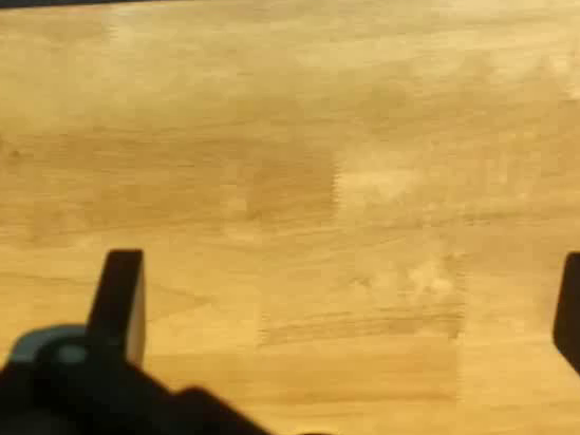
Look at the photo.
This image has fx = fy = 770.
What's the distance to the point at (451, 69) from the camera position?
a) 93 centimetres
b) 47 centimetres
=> b)
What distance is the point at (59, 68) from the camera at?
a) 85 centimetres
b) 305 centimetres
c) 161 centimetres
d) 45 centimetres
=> d)
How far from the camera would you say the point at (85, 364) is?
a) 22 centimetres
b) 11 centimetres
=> b)
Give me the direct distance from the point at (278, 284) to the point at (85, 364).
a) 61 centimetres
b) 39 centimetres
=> b)
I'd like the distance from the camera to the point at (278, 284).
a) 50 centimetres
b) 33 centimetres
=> a)
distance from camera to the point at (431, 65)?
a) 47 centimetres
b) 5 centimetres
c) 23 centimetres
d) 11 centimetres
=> a)
